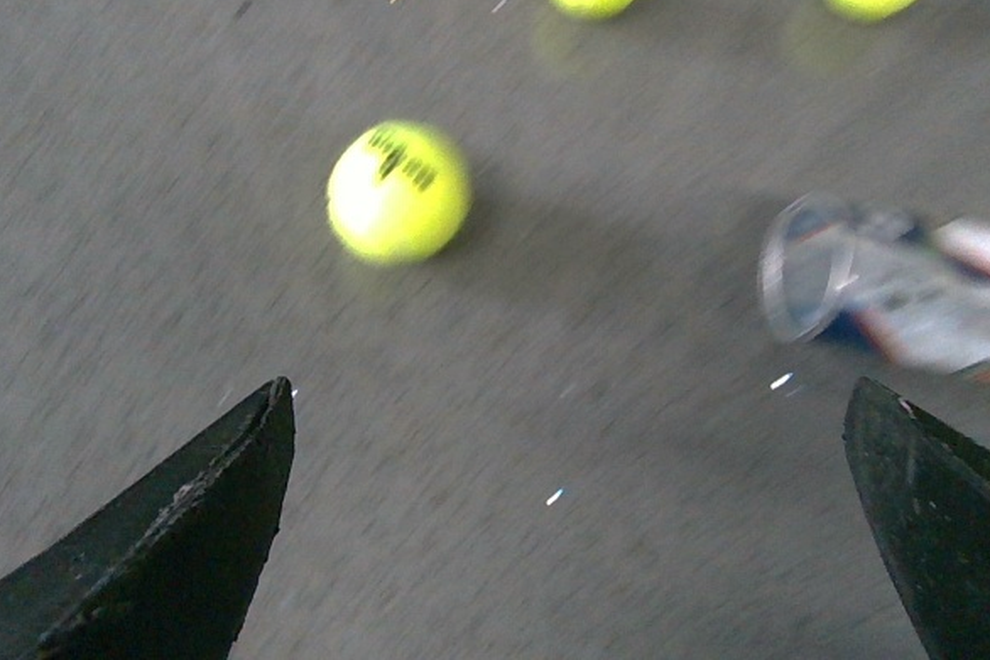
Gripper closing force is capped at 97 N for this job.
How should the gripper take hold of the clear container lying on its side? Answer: Close the jaws gently around its sides so the thin-looking clear wall doesn't get crushed.
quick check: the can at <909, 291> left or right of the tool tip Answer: right
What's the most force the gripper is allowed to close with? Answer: The gripper may close with at most 97 N.
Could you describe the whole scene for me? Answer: Two dark, pointed gripper jaws reach in from the bottom corners over a grey, slightly blurred surface. A yellow-green tennis ball with dark printing sits left of centre, and two more yellow-green balls are partly cut off at the top edge. On the right, a clear tube with white, blue and red markings lies on its side, and a few small bright specks are scattered about.
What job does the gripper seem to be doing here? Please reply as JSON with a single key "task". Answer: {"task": "picking up tennis balls, possibly to put them in the clear tube"}
